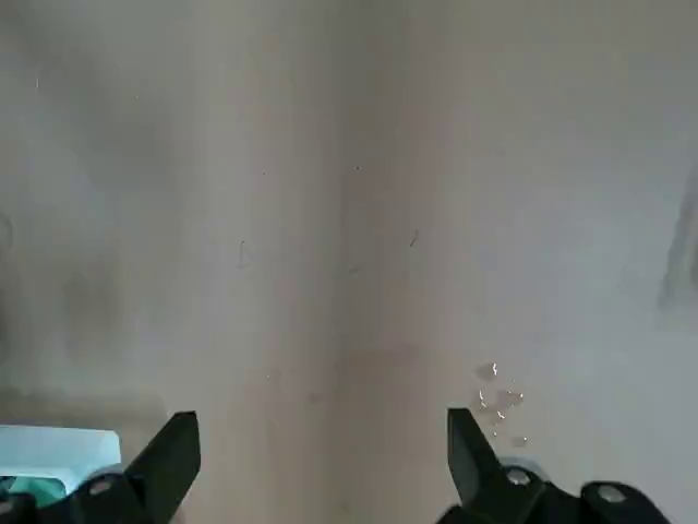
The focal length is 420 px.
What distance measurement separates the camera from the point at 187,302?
0.51 meters

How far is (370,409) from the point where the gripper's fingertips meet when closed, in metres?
0.39

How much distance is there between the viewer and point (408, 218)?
45.9 centimetres

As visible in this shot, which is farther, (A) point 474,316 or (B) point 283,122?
(A) point 474,316

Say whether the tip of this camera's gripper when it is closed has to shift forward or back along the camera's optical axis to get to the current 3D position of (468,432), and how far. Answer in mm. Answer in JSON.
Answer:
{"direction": "back", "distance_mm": 36}

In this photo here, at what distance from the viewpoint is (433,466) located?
0.53 metres

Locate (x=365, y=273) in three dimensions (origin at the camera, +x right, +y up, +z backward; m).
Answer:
(0.017, -0.011, -0.479)

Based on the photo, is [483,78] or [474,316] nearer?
[483,78]

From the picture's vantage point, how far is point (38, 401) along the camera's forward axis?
56.4cm

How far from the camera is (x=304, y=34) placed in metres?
0.42

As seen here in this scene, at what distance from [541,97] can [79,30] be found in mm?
485

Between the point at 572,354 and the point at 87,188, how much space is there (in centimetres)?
58.9

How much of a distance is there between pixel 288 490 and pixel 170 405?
0.632 ft

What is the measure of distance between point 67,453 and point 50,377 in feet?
0.36

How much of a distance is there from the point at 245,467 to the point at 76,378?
0.25 meters

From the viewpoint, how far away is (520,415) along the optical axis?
0.50 m

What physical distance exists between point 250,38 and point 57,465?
517mm

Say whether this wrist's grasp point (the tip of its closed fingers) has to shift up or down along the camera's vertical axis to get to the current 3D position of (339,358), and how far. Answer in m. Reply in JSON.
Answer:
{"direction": "down", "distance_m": 0.059}

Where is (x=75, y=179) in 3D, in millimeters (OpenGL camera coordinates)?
(-317, 97, -484)

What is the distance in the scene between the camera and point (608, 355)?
0.47 meters

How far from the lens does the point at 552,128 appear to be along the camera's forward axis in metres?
0.42

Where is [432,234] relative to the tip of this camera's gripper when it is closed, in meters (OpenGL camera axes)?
(0.098, 0.087, -0.305)

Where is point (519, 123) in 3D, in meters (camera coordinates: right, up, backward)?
(0.171, 0.141, -0.425)

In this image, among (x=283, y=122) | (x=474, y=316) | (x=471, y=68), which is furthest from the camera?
(x=474, y=316)

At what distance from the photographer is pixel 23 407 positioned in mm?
568

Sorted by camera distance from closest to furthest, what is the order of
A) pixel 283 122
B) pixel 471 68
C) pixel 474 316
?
1. pixel 471 68
2. pixel 283 122
3. pixel 474 316

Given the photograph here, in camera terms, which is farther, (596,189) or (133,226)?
(133,226)
